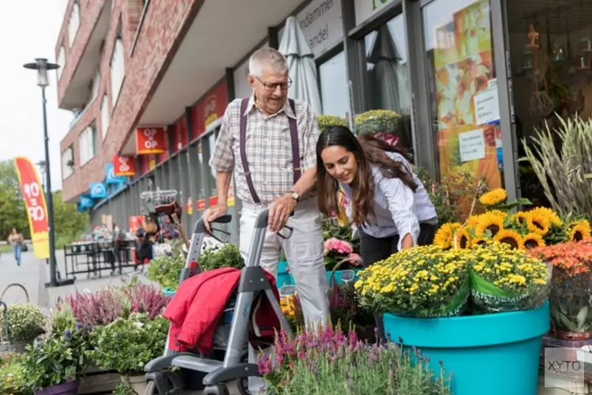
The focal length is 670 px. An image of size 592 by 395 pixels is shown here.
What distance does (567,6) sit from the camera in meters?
6.85

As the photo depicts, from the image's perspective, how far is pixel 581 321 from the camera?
3.25 metres

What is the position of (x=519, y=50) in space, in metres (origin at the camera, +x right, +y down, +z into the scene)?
(2.05, -1.35, 6.15)

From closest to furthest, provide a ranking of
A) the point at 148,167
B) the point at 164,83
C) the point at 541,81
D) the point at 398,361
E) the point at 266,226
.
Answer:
1. the point at 398,361
2. the point at 266,226
3. the point at 541,81
4. the point at 164,83
5. the point at 148,167

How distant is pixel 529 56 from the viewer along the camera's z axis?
6.39 m

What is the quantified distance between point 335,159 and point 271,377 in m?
1.08

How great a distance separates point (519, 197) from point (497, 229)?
5.27 feet

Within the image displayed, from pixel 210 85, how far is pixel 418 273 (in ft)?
39.1

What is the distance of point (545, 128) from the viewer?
6070 millimetres

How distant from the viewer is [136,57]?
1405 cm

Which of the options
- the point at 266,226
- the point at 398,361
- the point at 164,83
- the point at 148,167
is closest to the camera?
the point at 398,361

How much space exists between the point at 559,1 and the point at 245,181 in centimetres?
456

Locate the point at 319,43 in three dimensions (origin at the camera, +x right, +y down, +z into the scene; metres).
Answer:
(0.31, -2.03, 8.89)

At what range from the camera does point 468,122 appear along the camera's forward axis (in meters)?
6.08

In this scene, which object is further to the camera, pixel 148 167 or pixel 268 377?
pixel 148 167

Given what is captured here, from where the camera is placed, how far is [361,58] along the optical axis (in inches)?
315

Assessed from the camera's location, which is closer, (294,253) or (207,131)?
(294,253)

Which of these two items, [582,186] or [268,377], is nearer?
[268,377]

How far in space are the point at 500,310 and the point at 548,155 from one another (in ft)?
6.55

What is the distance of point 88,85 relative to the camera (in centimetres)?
3850

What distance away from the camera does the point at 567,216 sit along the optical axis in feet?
13.7

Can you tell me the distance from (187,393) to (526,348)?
1877 millimetres

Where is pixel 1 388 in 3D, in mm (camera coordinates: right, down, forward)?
(-1838, 1188, 4188)
